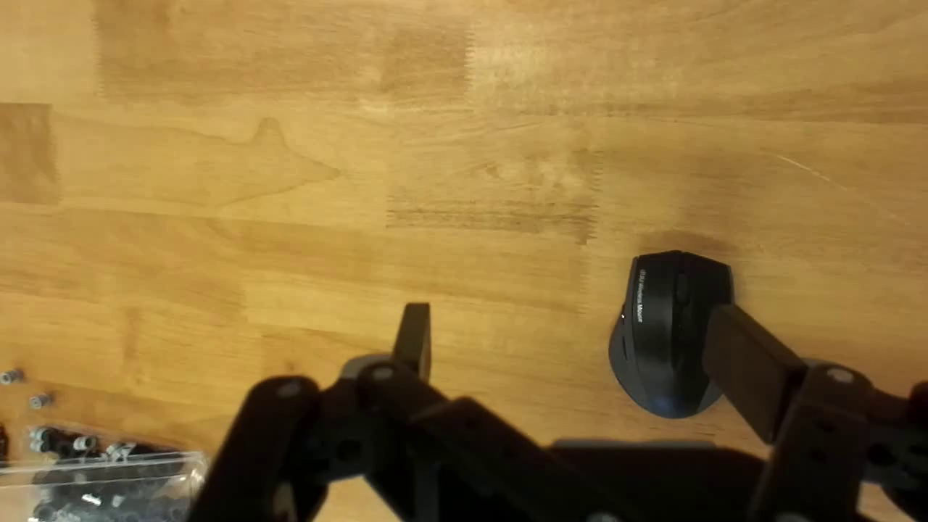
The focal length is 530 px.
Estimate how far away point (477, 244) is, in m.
0.346
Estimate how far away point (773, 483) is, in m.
0.076
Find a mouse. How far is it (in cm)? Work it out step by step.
Position in the image: (681, 285)
Edge pixels: (659, 415), (680, 250)
Apparent size = √((680 - 659)² + (415 - 250)²) = 166 px
Physical size ≈ 9.7 cm
Distance from the camera = focal length × physical size / apparent size = 530 × 9.7 / 166 = 31.0 cm
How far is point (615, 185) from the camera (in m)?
0.318
